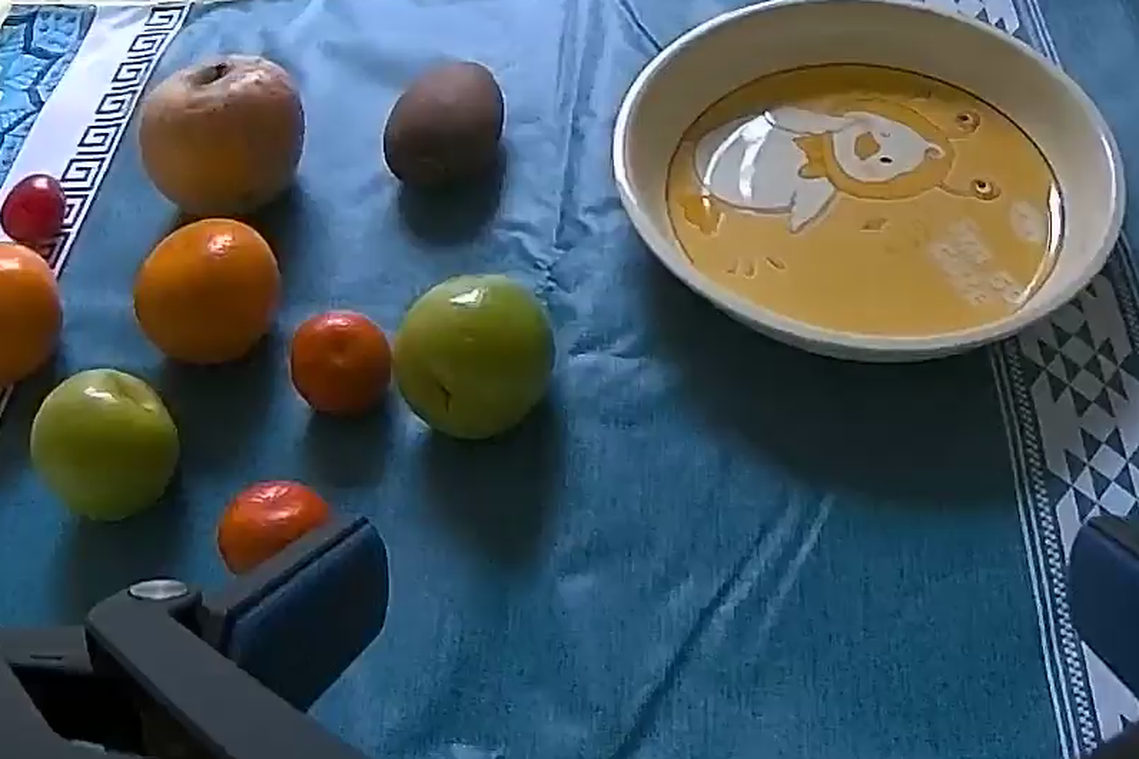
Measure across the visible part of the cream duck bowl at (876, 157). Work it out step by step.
True size ≈ 19.4 cm
Edges: (616, 177), (1123, 177)
Size in pixels = 1123 − 616 = 507 px
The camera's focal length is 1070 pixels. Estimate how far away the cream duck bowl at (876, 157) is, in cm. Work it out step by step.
Distance from the camera = focal length × true size / size in pixels = 1070 × 19.4 / 507 = 40.9 cm
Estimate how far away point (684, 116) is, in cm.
44.1
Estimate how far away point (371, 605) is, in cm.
12.1
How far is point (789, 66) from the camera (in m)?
0.467
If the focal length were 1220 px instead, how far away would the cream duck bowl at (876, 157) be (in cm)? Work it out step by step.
Distance from the camera = focal length × true size / size in pixels = 1220 × 19.4 / 507 = 46.7 cm
